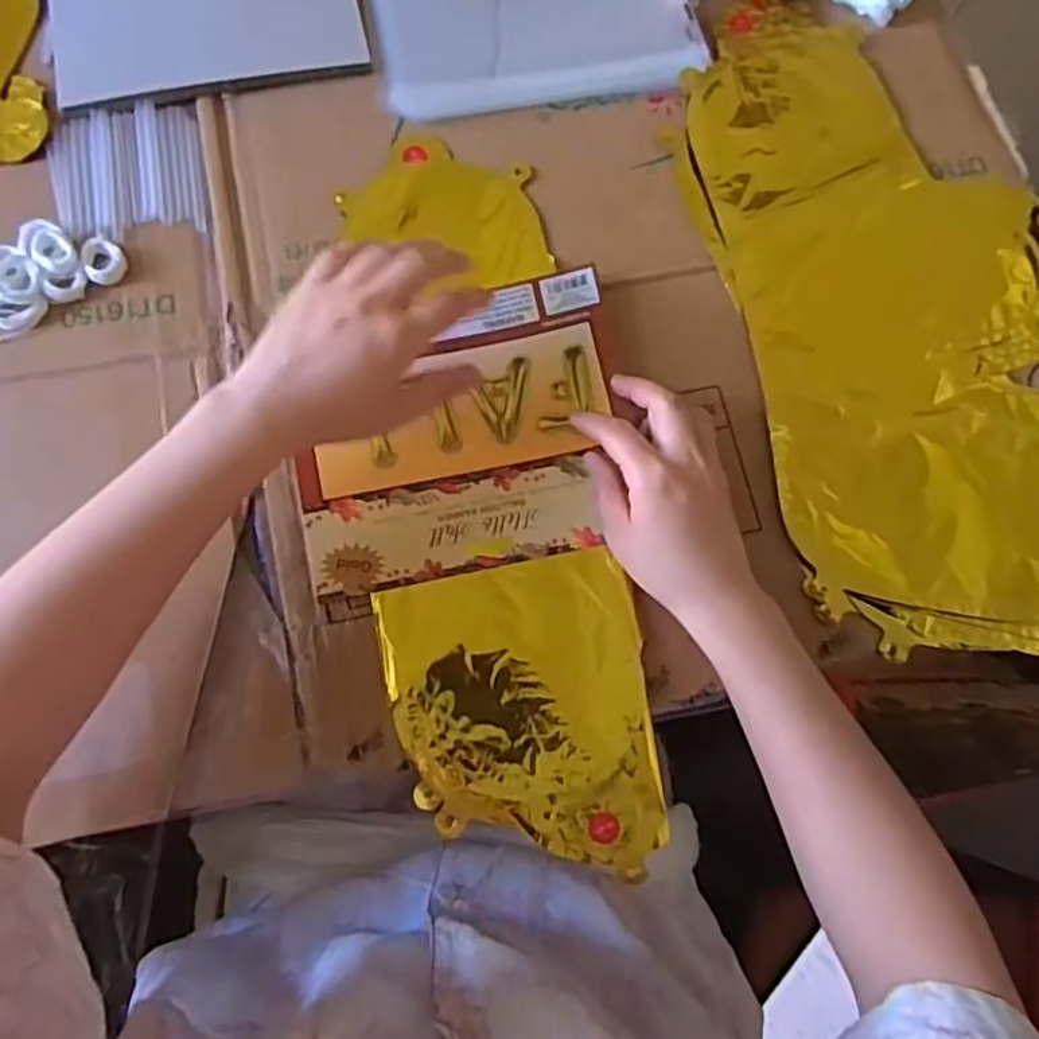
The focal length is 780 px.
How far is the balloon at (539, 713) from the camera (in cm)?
40.8
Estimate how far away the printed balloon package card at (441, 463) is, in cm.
44.3
